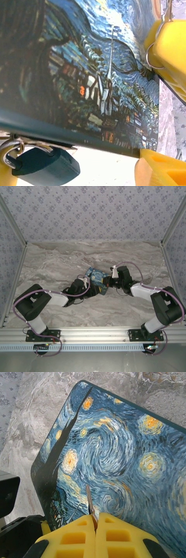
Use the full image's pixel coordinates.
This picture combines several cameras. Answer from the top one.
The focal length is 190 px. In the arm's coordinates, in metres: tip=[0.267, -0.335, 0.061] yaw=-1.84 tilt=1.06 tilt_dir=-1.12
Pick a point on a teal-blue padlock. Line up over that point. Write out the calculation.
Teal-blue padlock: at (45, 167)
Where the gripper would land: (74, 160)
Gap right in the image: about -0.022 m
Gap up in the image: about 0.001 m
Image right, in the arm's axes = (cos(yaw), sin(yaw)) = (cos(-1.84), sin(-1.84)) = (-0.266, -0.964)
Image up, in the arm's axes = (-sin(yaw), cos(yaw)) = (0.964, -0.266)
Move = gap right * image right + gap up * image up = -0.022 * (-0.266, -0.964) + 0.001 * (0.964, -0.266) = (0.007, 0.021) m
Target = tip + move = (0.267, -0.335) + (0.007, 0.021) = (0.274, -0.314) m
Length of the move = sqrt(0.007^2 + 0.021^2) = 0.022 m
Lined up to begin with (within 0.02 m)? 0.022 >= 0.02, so no
